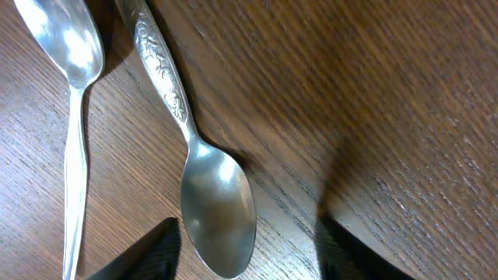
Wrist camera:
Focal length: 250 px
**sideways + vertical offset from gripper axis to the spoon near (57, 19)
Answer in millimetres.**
left: 63, up: 72

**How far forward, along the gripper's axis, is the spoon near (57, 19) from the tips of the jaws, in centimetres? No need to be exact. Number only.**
2

